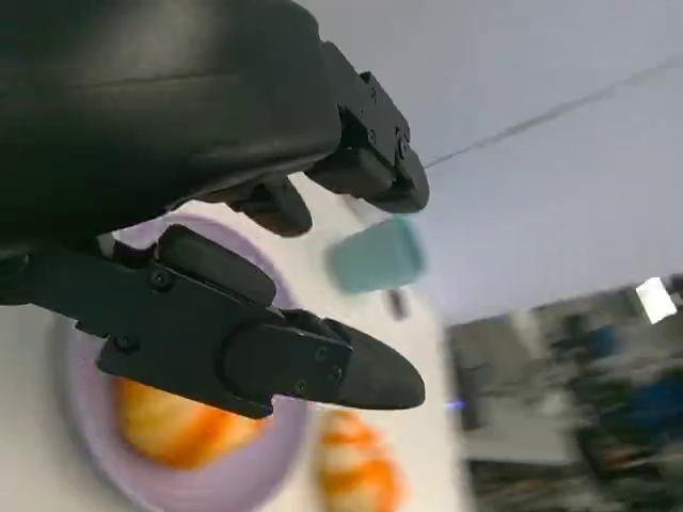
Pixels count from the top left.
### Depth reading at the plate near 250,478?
About 279 mm.

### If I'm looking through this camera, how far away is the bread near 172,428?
I'd say 231 mm.

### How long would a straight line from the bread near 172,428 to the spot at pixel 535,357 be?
My estimate is 2282 mm.

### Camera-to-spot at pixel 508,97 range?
It's about 449 mm away.

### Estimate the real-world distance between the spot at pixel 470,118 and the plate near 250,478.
I'd say 418 mm.

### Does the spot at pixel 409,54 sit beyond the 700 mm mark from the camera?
No.

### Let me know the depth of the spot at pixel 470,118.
I'd say 476 mm.

